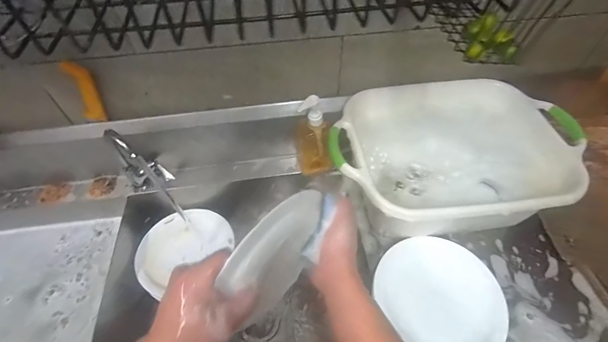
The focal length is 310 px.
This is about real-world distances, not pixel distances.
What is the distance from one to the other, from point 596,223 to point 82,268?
1.228 meters

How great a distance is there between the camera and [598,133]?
2.768ft

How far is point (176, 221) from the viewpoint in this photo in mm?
822

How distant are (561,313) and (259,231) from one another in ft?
2.050

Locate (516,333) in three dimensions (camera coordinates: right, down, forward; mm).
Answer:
(393, 300, 576)

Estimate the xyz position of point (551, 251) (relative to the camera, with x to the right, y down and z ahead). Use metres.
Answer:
(0.524, 0.171, 0.662)

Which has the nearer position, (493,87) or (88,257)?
(493,87)

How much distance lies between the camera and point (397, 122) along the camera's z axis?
0.725 meters

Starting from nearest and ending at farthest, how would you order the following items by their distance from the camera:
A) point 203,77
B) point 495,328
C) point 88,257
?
point 495,328 → point 203,77 → point 88,257

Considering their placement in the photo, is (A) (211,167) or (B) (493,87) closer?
(B) (493,87)

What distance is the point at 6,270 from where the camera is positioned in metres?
0.765

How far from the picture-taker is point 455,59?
2.343 ft

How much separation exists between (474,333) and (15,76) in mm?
999

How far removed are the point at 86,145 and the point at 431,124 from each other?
2.920 feet

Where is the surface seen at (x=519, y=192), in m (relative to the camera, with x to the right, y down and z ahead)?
(0.399, 0.039, 0.578)

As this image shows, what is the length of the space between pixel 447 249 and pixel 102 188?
843 mm

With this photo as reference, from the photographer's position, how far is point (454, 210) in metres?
0.522

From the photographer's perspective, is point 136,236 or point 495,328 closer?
point 495,328

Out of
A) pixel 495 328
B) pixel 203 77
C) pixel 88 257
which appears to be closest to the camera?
pixel 495 328

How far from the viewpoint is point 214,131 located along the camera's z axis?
0.775m

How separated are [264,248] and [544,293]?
606 millimetres

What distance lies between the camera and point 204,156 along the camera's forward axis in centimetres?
79.2

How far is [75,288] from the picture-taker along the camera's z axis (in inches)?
28.77
